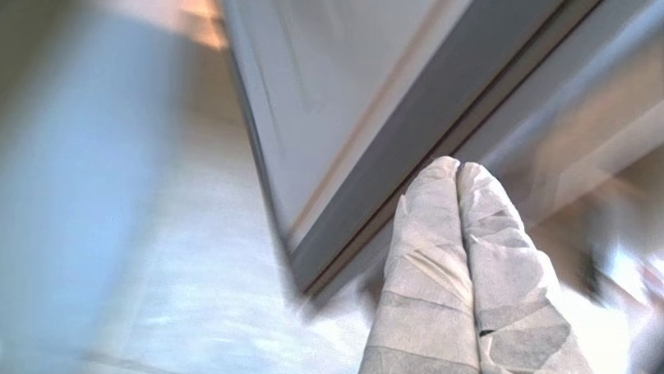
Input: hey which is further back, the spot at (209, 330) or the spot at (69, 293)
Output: The spot at (209, 330).
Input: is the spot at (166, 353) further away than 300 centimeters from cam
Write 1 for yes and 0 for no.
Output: 0
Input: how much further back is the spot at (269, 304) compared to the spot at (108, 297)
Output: 34.5 centimeters.
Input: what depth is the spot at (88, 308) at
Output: 71.0 centimeters.
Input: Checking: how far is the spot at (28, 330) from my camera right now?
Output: 52.0 centimeters.
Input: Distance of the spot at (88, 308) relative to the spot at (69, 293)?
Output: 11.1 centimeters.
